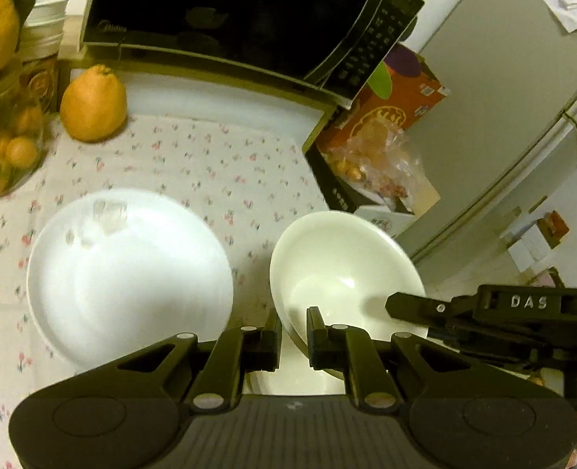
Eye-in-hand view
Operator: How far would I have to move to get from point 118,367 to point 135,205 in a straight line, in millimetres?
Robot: 214 millimetres.
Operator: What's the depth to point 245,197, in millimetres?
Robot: 377 millimetres.
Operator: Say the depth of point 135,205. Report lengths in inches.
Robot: 10 inches.
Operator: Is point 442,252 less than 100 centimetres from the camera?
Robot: Yep.
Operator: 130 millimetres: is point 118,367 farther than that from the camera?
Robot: Nope.
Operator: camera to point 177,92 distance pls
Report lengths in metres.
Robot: 0.39 metres.
